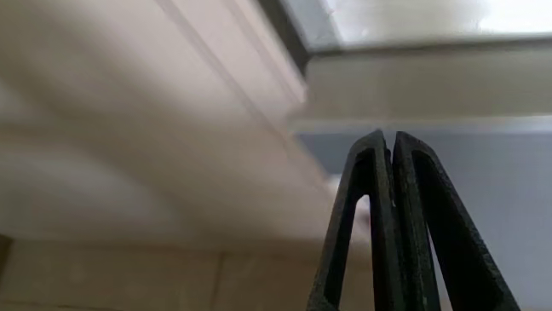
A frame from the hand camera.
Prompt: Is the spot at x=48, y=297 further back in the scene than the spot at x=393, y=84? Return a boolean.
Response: True

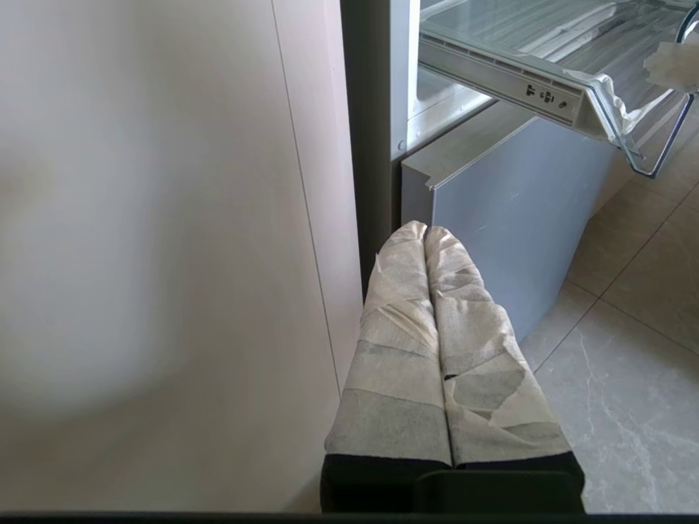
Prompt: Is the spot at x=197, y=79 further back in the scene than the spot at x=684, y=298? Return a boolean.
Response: False

